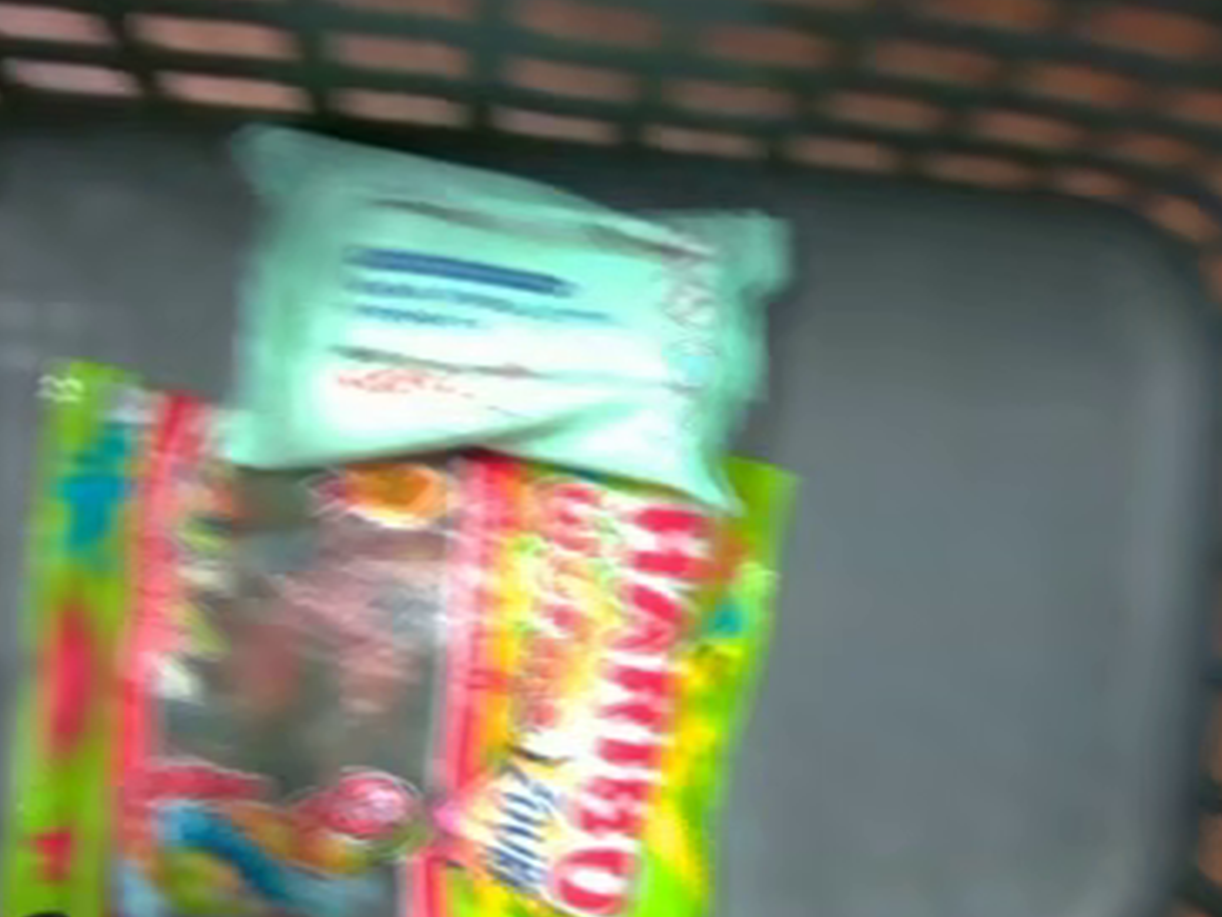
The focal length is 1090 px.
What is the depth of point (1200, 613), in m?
0.32
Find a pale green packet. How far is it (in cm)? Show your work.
Pixel: (478, 314)
Edges: (249, 296), (764, 343)
Apparent size = sqrt((764 - 249)^2 + (343 - 296)^2) = 517 px
Physical size ≈ 12.0 cm
Depth = focal length * physical size / apparent size = 1090 * 12.0 / 517 = 25.3 cm
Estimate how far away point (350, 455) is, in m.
0.24
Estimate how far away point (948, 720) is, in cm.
31.2
